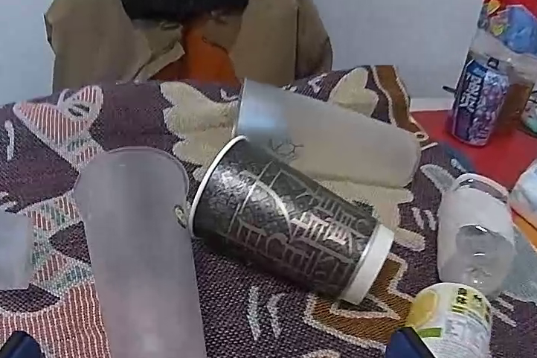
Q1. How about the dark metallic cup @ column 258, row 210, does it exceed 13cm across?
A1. No.

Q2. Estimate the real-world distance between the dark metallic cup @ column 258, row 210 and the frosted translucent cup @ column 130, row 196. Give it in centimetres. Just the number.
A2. 8.8

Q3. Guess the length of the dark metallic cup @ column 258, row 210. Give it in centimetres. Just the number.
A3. 13.8

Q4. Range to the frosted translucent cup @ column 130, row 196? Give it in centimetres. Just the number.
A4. 30.2

